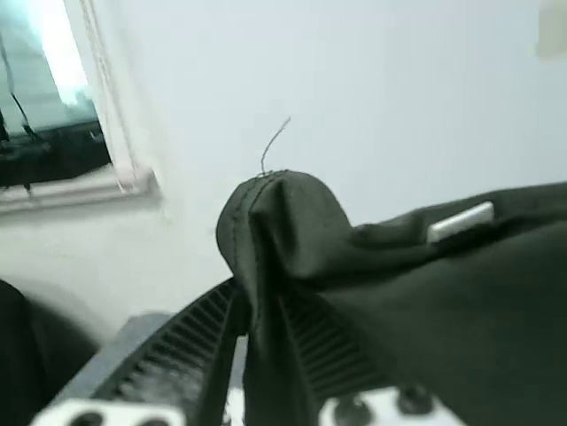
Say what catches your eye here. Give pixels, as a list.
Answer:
- shirt (426, 302)
- white label (457, 222)

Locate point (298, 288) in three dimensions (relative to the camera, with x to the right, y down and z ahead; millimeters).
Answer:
(5, 23, 124)

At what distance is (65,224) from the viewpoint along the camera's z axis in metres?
0.656

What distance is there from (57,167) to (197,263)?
10.19 inches

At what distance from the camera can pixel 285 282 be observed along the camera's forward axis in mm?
128

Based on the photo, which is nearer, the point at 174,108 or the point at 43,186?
the point at 174,108

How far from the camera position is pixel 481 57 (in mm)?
482

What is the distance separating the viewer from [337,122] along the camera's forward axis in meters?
0.531

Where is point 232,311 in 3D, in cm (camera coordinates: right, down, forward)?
(-1.4, 2.8, 11.3)

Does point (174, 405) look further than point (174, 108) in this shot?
No

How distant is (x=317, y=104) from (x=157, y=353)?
1.555ft

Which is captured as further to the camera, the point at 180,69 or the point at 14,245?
the point at 14,245

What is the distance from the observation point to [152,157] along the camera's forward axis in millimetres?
590

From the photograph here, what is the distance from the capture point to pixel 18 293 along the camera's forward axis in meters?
0.632

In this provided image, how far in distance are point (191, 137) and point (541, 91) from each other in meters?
0.452

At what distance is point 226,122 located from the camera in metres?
0.553

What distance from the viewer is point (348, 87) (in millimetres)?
513

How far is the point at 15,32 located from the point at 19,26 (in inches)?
0.45
